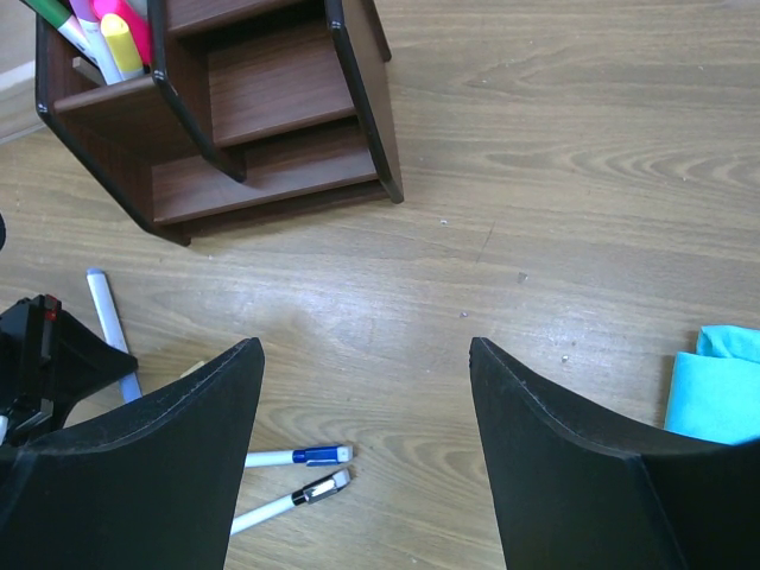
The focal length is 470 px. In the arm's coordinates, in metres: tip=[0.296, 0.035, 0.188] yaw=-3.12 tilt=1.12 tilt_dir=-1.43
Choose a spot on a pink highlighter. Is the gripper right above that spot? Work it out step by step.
Pink highlighter: pixel (140, 36)
Going straight down, the gripper lands at: (434, 375)
Gap right in the picture ≈ -0.133 m
Gap up in the picture ≈ 0.174 m
Picture right, in the arm's axes = (cos(yaw), sin(yaw)) = (cos(-3.12), sin(-3.12)) = (-1.000, -0.022)
Picture up, in the arm's axes = (-sin(yaw), cos(yaw)) = (0.022, -1.000)
Move = gap right × picture right + gap up × picture up = -0.133 × (-1.000, -0.022) + 0.174 × (0.022, -1.000) = (0.137, -0.171) m
New position = tip + move = (0.296, 0.035) + (0.137, -0.171) = (0.433, -0.136) m
Distance to move = √(0.137² + (-0.171)²) = 0.219 m
Lined up (within 0.02 m)? 0.219 ≥ 0.02, so no
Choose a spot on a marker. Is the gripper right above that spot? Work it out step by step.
Marker: pixel (114, 29)
Going straight down, the gripper lands at: (434, 375)
Gap right in the picture ≈ -0.133 m
Gap up in the picture ≈ 0.164 m
Picture right, in the arm's axes = (cos(yaw), sin(yaw)) = (cos(-3.12), sin(-3.12)) = (-1.000, -0.022)
Picture up, in the arm's axes = (-sin(yaw), cos(yaw)) = (0.022, -1.000)
Move = gap right × picture right + gap up × picture up = -0.133 × (-1.000, -0.022) + 0.164 × (0.022, -1.000) = (0.137, -0.161) m
New position = tip + move = (0.296, 0.035) + (0.137, -0.161) = (0.433, -0.126) m
Distance to move = √(0.137² + (-0.161)²) = 0.211 m
Lined up (within 0.02 m)? 0.211 ≥ 0.02, so no
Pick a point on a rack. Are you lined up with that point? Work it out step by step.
Rack: pixel (259, 118)
Going straight down, the gripper lands at: (434, 375)
Gap right in the picture ≈ -0.090 m
Gap up in the picture ≈ 0.151 m
Picture right, in the arm's axes = (cos(yaw), sin(yaw)) = (cos(-3.12), sin(-3.12)) = (-1.000, -0.022)
Picture up, in the arm's axes = (-sin(yaw), cos(yaw)) = (0.022, -1.000)
Move = gap right × picture right + gap up × picture up = -0.090 × (-1.000, -0.022) + 0.151 × (0.022, -1.000) = (0.093, -0.149) m
New position = tip + move = (0.296, 0.035) + (0.093, -0.149) = (0.389, -0.114) m
Distance to move = √(0.093² + (-0.149)²) = 0.176 m
Lined up (within 0.02 m)? 0.176 ≥ 0.02, so no
